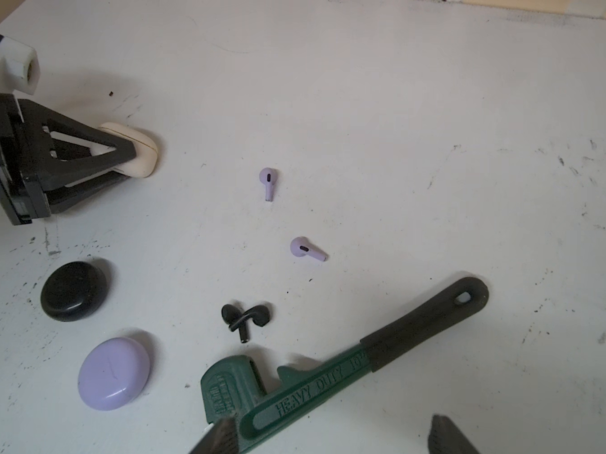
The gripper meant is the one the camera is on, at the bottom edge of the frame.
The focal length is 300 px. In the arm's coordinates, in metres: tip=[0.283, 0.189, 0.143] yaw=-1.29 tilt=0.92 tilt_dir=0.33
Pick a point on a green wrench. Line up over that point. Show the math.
Green wrench: pixel (310, 388)
Where the gripper would land: (342, 426)
Error right in the picture ≈ -0.021 m
Error up in the picture ≈ 0.022 m
Picture right, in the arm's axes = (cos(yaw), sin(yaw)) = (cos(-1.29), sin(-1.29)) = (0.277, -0.961)
Picture up, in the arm's axes = (-sin(yaw), cos(yaw)) = (0.961, 0.277)
Move = error right · picture right + error up · picture up = -0.021 · (0.277, -0.961) + 0.022 · (0.961, 0.277) = (0.015, 0.026) m
New position = tip + move = (0.283, 0.189) + (0.015, 0.026) = (0.298, 0.215) m
Length of the move = √(0.015² + 0.026²) = 0.030 m
Lined up already (within 0.02 m)? 0.030 ≥ 0.02, so no
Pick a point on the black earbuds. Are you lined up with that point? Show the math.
Black earbuds: pixel (241, 319)
Where the gripper would land: (342, 426)
Error right in the picture ≈ -0.077 m
Error up in the picture ≈ 0.070 m
Picture right, in the arm's axes = (cos(yaw), sin(yaw)) = (cos(-1.29), sin(-1.29)) = (0.277, -0.961)
Picture up, in the arm's axes = (-sin(yaw), cos(yaw)) = (0.961, 0.277)
Move = error right · picture right + error up · picture up = -0.077 · (0.277, -0.961) + 0.070 · (0.961, 0.277) = (0.046, 0.093) m
New position = tip + move = (0.283, 0.189) + (0.046, 0.093) = (0.329, 0.282) m
Length of the move = √(0.046² + 0.093²) = 0.104 m
Lined up (within 0.02 m)? 0.104 ≥ 0.02, so no
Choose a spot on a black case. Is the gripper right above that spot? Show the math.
Black case: pixel (74, 290)
Where the gripper would land: (342, 426)
Error right in the picture ≈ -0.220 m
Error up in the picture ≈ 0.095 m
Picture right, in the arm's axes = (cos(yaw), sin(yaw)) = (cos(-1.29), sin(-1.29)) = (0.277, -0.961)
Picture up, in the arm's axes = (-sin(yaw), cos(yaw)) = (0.961, 0.277)
Move = error right · picture right + error up · picture up = -0.220 · (0.277, -0.961) + 0.095 · (0.961, 0.277) = (0.030, 0.238) m
New position = tip + move = (0.283, 0.189) + (0.030, 0.238) = (0.313, 0.427) m
Length of the move = √(0.030² + 0.238²) = 0.240 m
Lined up (within 0.02 m)? 0.240 ≥ 0.02, so no
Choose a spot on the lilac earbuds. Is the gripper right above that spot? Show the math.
Lilac earbuds: pixel (268, 180)
Where the gripper would land: (342, 426)
Error right in the picture ≈ -0.065 m
Error up in the picture ≈ 0.196 m
Picture right, in the arm's axes = (cos(yaw), sin(yaw)) = (cos(-1.29), sin(-1.29)) = (0.277, -0.961)
Picture up, in the arm's axes = (-sin(yaw), cos(yaw)) = (0.961, 0.277)
Move = error right · picture right + error up · picture up = -0.065 · (0.277, -0.961) + 0.196 · (0.961, 0.277) = (0.170, 0.117) m
New position = tip + move = (0.283, 0.189) + (0.170, 0.117) = (0.453, 0.306) m
Length of the move = √(0.170² + 0.117²) = 0.206 m
Lined up (within 0.02 m)? 0.206 ≥ 0.02, so no
